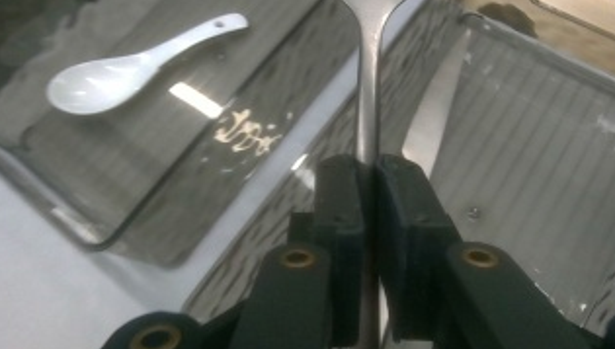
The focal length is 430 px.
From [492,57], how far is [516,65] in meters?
0.015

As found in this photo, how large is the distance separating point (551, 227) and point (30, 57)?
324 millimetres

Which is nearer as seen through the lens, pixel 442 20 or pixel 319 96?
pixel 442 20

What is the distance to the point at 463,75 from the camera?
269mm

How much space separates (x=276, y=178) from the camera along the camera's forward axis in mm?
262

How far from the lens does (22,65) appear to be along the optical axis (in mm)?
264

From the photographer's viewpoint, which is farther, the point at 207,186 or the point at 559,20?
the point at 559,20

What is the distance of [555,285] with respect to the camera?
0.220m

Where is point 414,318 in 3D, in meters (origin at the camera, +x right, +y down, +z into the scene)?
(0.019, 0.025, 0.074)

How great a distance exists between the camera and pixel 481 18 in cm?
28.0

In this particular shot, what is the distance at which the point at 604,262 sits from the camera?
0.722 feet

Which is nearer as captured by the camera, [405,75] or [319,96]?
[405,75]

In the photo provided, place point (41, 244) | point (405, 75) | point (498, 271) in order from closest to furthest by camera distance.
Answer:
1. point (498, 271)
2. point (405, 75)
3. point (41, 244)

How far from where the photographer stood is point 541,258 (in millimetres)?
225

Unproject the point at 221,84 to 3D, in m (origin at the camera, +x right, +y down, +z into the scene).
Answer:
(-0.057, -0.061, 0.286)

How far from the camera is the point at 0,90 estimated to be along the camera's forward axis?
0.858 ft

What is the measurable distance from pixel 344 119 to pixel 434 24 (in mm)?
90

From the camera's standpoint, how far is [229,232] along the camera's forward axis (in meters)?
0.254

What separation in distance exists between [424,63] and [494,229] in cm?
11.0

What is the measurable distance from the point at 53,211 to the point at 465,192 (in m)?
0.252

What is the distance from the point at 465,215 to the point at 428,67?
9.9 cm

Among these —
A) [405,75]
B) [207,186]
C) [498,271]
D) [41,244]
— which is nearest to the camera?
[498,271]

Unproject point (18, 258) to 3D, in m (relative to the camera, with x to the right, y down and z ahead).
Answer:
(-0.174, 0.051, 0.265)
